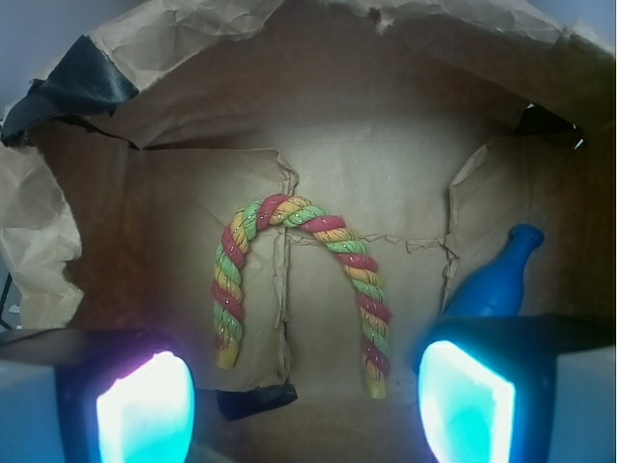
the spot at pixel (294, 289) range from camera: 20.1 cm
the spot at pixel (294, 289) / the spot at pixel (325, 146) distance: 9.2 cm
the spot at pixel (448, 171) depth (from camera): 19.1 cm
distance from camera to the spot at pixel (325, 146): 20.0 cm
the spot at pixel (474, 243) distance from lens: 19.1 cm
